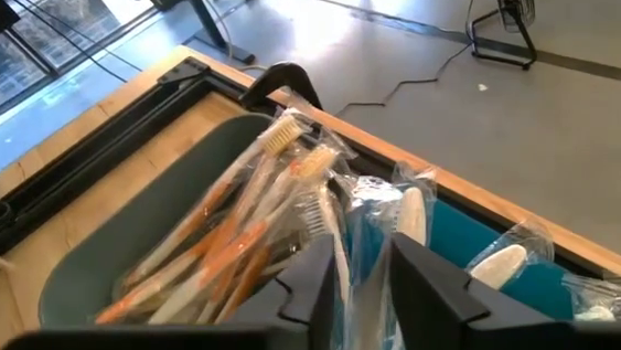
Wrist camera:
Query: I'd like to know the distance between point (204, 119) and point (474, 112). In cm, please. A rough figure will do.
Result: They're about 128 cm apart.
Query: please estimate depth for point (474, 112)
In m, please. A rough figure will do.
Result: Estimated at 1.44 m.
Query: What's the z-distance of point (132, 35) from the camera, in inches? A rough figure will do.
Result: Its depth is about 121 in.
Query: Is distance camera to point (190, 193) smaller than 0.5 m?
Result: yep
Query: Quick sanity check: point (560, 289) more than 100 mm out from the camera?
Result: yep
